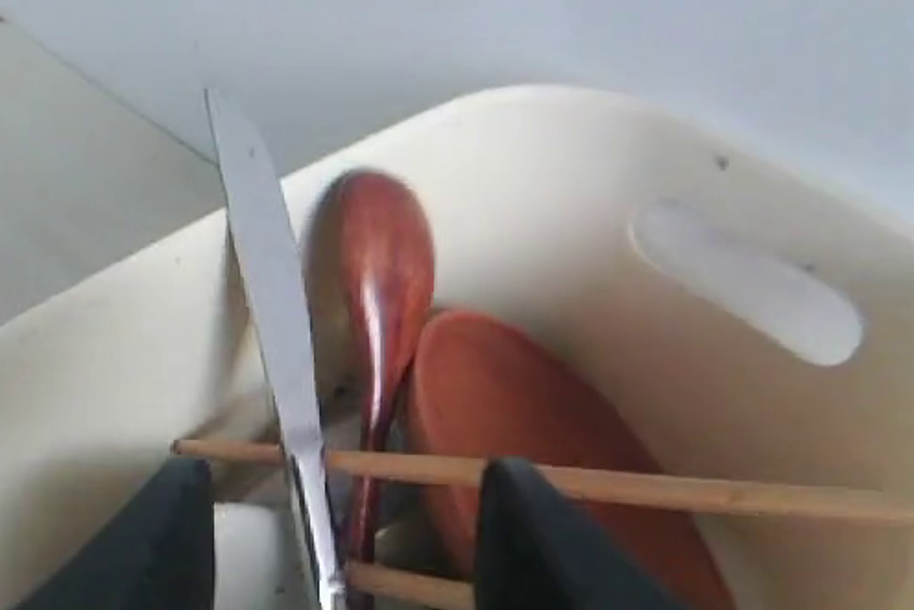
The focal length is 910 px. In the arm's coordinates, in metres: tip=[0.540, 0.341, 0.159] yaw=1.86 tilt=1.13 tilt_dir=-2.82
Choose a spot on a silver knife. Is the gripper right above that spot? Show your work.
Silver knife: at (276, 344)
Where the gripper would land: below the picture
Error right in the picture ≈ -0.022 m
Error up in the picture ≈ 0.092 m
Picture right, in the arm's axes = (cos(yaw), sin(yaw)) = (cos(1.86), sin(1.86)) = (-0.285, 0.958)
Picture up, in the arm's axes = (-sin(yaw), cos(yaw)) = (-0.958, -0.285)
Move = error right * picture right + error up * picture up = -0.022 * (-0.285, 0.958) + 0.092 * (-0.958, -0.285) = (-0.082, -0.047) m
Goal = tip + move = (0.540, 0.341) + (-0.082, -0.047) = (0.458, 0.294) m
Distance to move = sqrt((-0.082)^2 + (-0.047)^2) = 0.095 m
Lined up (within 0.02 m)? 0.095 >= 0.02, so no
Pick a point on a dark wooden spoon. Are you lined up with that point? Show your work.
Dark wooden spoon: at (373, 280)
Where the gripper would land: below the picture
Error right in the picture ≈ 0.005 m
Error up in the picture ≈ 0.118 m
Picture right, in the arm's axes = (cos(yaw), sin(yaw)) = (cos(1.86), sin(1.86)) = (-0.285, 0.958)
Picture up, in the arm's axes = (-sin(yaw), cos(yaw)) = (-0.958, -0.285)
Move = error right * picture right + error up * picture up = 0.005 * (-0.285, 0.958) + 0.118 * (-0.958, -0.285) = (-0.114, -0.029) m
Goal = tip + move = (0.540, 0.341) + (-0.114, -0.029) = (0.426, 0.312) m
Distance to move = sqrt((-0.114)^2 + (-0.029)^2) = 0.118 m
Lined up (within 0.02 m)? 0.118 >= 0.02, so no
